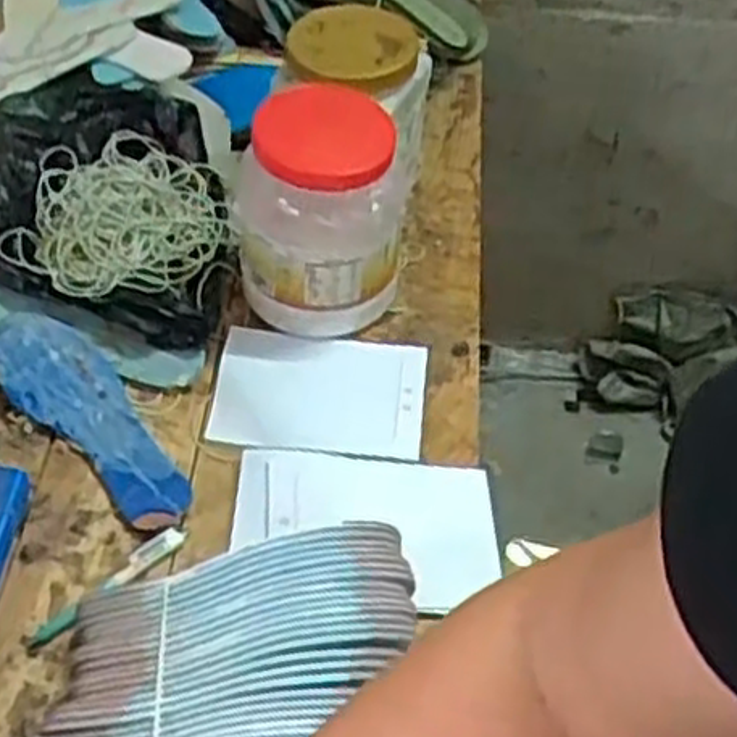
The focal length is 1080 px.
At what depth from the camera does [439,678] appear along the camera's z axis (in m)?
0.403

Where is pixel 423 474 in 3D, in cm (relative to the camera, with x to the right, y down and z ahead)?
(4.4, 8.5, 86.9)

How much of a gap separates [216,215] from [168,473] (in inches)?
10.83

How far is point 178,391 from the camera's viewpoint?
0.921 m

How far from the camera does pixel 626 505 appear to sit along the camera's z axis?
5.699 feet

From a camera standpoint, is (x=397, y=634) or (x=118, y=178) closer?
(x=397, y=634)

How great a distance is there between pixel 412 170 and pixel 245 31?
0.292 meters

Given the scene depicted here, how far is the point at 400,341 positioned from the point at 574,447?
0.860 meters

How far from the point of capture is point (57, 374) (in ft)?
2.955

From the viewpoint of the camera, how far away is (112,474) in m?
0.864

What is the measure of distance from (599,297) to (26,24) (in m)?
0.932

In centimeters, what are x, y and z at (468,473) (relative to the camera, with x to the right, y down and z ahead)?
(8.0, 8.4, 87.3)

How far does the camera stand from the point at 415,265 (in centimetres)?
102.6

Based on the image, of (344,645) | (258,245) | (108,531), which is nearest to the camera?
(344,645)

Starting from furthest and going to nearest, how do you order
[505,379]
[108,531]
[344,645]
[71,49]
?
[505,379] > [71,49] > [108,531] > [344,645]

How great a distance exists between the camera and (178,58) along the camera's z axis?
3.705 feet

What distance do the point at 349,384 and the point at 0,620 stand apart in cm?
34.1

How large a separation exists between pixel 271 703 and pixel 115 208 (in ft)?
1.641

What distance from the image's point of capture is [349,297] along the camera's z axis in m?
0.929

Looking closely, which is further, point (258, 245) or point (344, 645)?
point (258, 245)

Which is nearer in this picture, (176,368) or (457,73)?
(176,368)

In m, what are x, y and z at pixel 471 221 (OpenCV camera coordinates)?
(0.102, -0.145, 1.077)

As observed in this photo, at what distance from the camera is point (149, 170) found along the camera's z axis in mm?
1026
